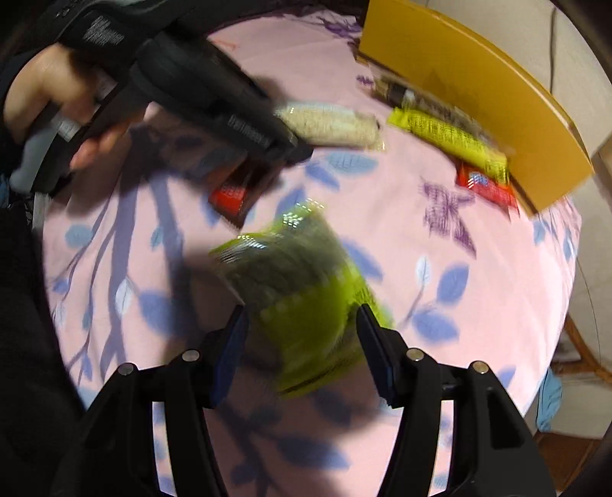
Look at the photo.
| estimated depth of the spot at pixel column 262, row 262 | 13.4 centimetres |
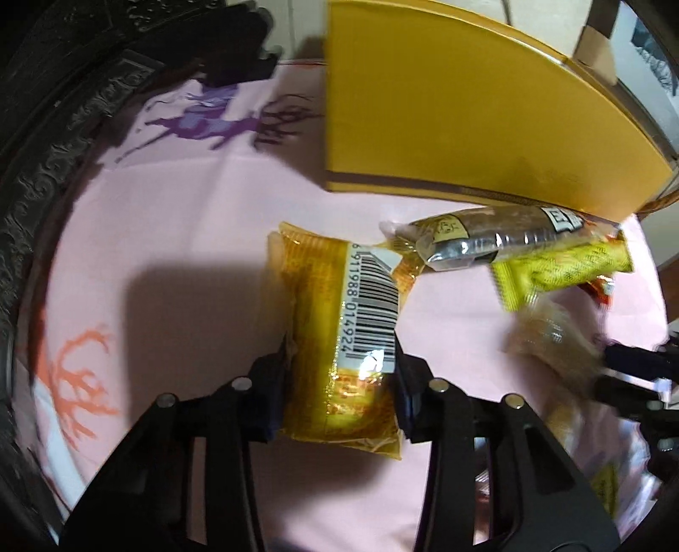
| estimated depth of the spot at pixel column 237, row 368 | 12.5 centimetres |
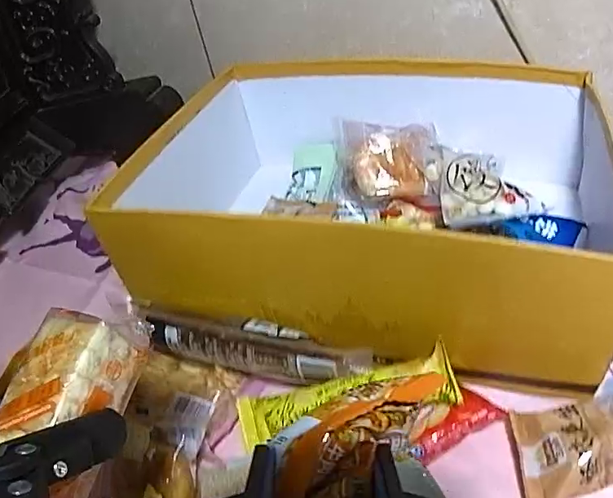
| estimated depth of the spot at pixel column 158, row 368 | 32.8 centimetres |
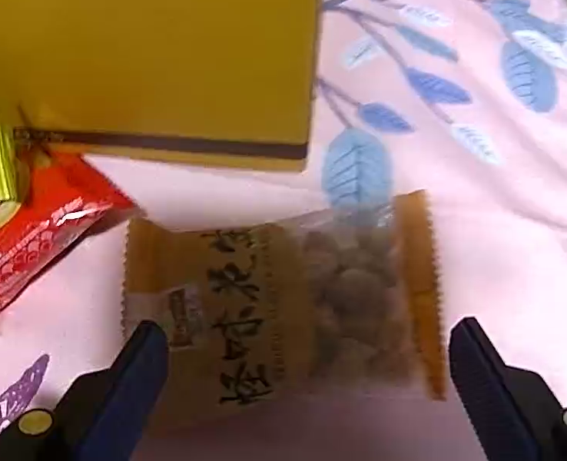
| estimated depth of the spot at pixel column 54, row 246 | 14.3 centimetres |
